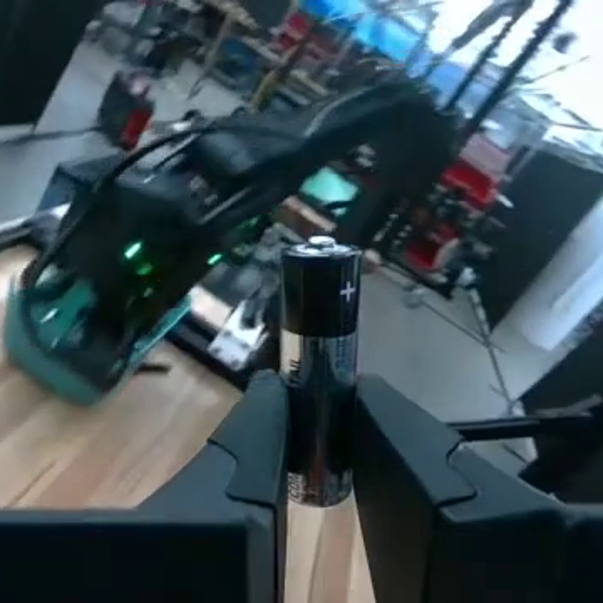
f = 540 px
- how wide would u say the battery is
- 1.3 cm.
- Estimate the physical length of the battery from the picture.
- 4.9 cm.
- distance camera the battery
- 9.3 cm.
